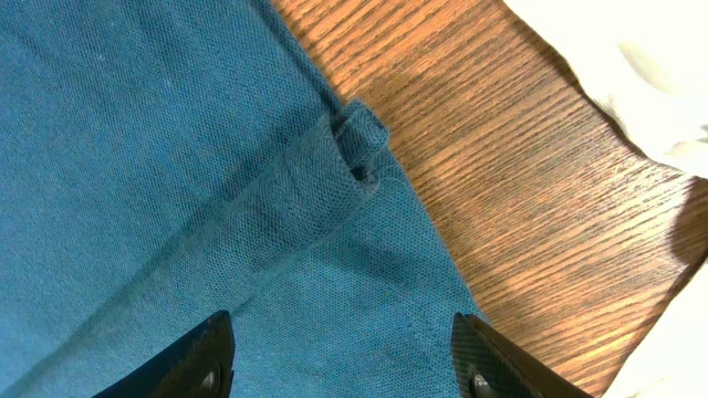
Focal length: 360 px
Along the gripper's pointing direction, the blue cloth seen at (207,195) lies ahead of the fingertips by five centimetres.
For the fingers to point right at the blue cloth seen at (207,195), the wrist-cam view says move up.
The sideways correction needed to align the end effector with the blue cloth seen at (207,195) is five centimetres to the left.
With the gripper as reference, the white garment seen at (631,43) sits to the right.
Seen from the wrist camera, the white garment seen at (631,43) sits off the gripper axis vertically, at seven centimetres up.
